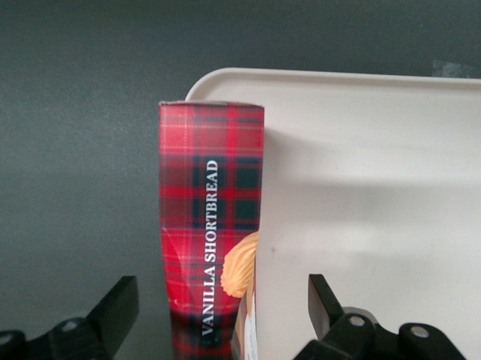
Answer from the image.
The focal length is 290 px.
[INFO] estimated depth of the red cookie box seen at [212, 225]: 111 mm
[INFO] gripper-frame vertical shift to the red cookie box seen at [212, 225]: up by 45 mm
